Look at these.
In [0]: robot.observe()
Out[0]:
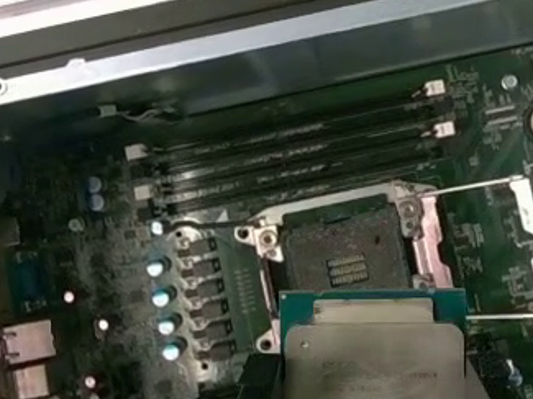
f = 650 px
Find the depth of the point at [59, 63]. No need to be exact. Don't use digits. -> eighteen centimetres
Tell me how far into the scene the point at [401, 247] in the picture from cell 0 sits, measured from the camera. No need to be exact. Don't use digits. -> thirty-two centimetres
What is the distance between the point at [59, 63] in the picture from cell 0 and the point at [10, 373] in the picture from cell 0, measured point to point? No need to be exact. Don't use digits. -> nineteen centimetres
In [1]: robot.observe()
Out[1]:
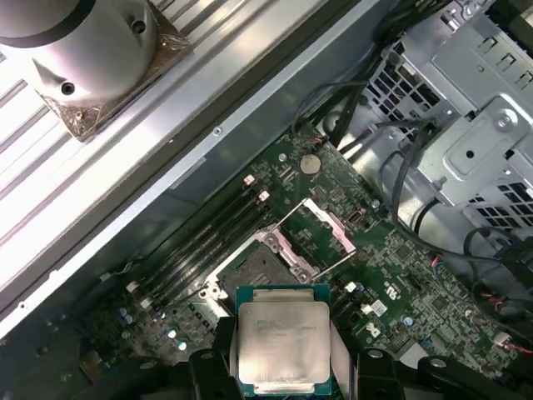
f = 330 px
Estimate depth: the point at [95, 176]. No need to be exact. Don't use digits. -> thirty-five centimetres
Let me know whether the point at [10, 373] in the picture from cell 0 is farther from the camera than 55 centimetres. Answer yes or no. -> no
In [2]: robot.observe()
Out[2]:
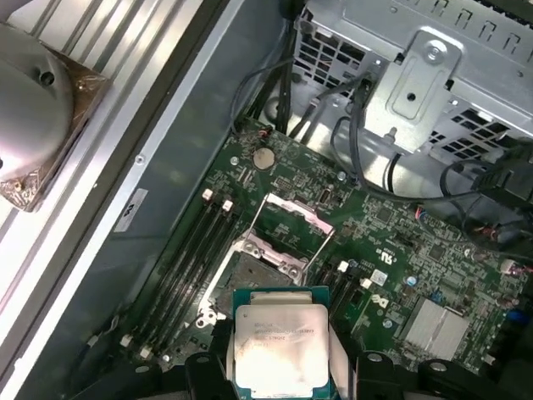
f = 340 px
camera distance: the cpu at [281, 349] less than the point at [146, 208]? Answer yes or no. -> yes
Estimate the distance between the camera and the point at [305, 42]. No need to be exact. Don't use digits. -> twenty-seven centimetres
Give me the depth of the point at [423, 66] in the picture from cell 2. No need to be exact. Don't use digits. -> twenty-four centimetres
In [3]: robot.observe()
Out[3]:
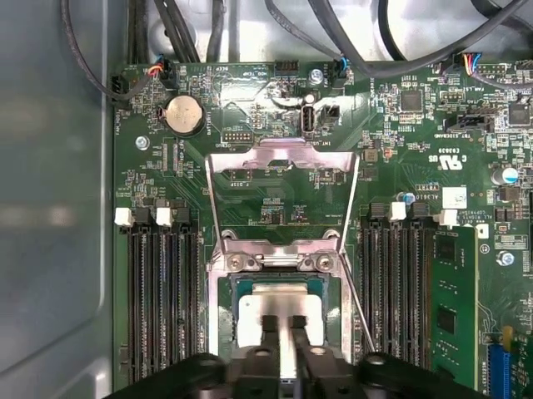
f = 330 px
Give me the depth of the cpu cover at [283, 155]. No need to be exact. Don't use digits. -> seventeen centimetres
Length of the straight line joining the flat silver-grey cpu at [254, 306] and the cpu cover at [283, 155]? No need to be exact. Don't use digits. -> eight centimetres
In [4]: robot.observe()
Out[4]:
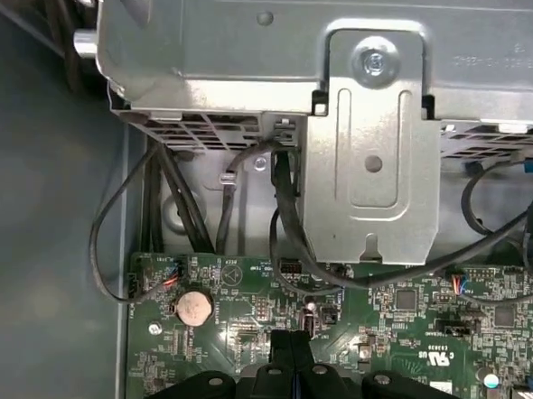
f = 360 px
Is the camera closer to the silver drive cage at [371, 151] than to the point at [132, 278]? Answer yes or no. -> yes
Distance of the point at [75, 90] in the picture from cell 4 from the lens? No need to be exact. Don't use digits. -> fifteen centimetres
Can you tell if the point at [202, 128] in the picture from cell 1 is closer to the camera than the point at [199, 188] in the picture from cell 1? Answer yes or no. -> yes
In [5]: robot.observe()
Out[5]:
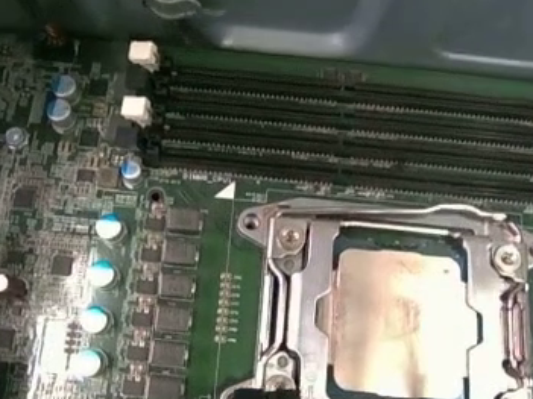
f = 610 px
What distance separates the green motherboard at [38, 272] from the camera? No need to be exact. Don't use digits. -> nineteen centimetres
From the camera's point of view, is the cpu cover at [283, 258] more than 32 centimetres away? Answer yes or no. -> no
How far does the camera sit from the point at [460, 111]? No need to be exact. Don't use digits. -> twenty-one centimetres
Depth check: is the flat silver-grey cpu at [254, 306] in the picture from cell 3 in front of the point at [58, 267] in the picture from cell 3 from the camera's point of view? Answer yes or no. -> no
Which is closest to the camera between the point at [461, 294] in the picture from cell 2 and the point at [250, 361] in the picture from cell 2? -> the point at [250, 361] in the picture from cell 2
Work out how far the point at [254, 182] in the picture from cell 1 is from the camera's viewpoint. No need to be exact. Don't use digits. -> thirty-one centimetres
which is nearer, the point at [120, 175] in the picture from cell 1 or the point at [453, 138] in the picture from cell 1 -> the point at [453, 138] in the picture from cell 1
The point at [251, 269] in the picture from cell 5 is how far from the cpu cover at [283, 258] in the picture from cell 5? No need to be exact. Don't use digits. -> one centimetre
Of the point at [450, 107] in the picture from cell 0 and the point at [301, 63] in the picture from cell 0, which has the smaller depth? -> the point at [301, 63] in the picture from cell 0
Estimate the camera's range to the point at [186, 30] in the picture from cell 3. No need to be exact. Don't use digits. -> nineteen centimetres
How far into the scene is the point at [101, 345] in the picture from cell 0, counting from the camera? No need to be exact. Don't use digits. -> thirty-four centimetres
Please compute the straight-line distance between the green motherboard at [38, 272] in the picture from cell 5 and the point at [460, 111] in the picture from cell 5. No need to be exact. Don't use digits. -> fifteen centimetres
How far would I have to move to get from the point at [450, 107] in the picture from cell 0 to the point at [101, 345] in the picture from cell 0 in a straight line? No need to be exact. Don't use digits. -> twenty-one centimetres
